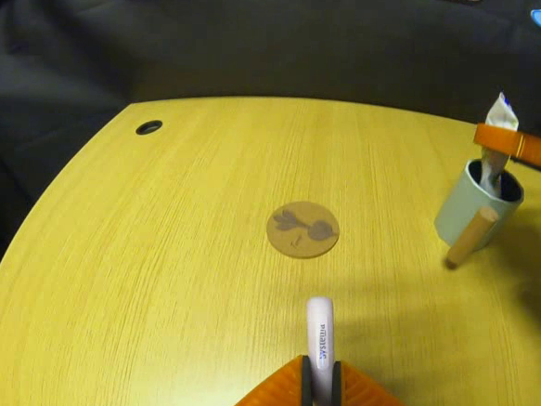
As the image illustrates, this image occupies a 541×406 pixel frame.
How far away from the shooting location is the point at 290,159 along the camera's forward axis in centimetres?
42.1

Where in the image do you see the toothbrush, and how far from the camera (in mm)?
(319, 338), 129 mm

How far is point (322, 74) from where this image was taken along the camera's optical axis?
530 millimetres

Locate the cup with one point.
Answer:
(474, 208)

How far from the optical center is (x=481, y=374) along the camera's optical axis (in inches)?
7.04

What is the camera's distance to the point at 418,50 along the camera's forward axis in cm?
44.8

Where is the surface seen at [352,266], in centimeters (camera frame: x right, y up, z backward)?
(8.2, -7.2, -28.5)

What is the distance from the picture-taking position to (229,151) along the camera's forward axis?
1.458 feet

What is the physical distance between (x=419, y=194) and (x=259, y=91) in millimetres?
397

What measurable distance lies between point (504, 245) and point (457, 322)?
5.97 inches

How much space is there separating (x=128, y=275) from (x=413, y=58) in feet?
2.00

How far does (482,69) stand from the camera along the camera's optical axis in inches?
17.17

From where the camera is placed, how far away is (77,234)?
0.34 meters

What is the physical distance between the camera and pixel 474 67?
0.44 metres

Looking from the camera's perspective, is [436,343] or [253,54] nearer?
[436,343]

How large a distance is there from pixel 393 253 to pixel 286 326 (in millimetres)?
145

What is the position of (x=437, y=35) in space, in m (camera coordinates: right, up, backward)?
(0.283, 0.377, -0.411)

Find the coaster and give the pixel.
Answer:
(302, 229)

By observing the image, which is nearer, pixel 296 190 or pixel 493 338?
pixel 493 338
